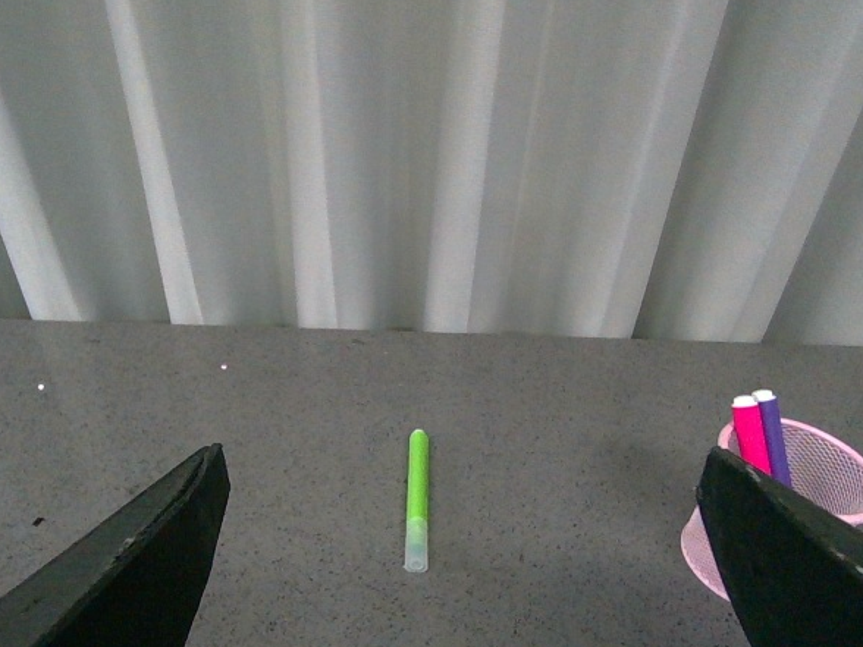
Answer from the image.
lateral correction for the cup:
Right.
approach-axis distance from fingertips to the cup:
20.1 centimetres.
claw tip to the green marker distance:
36.5 centimetres.
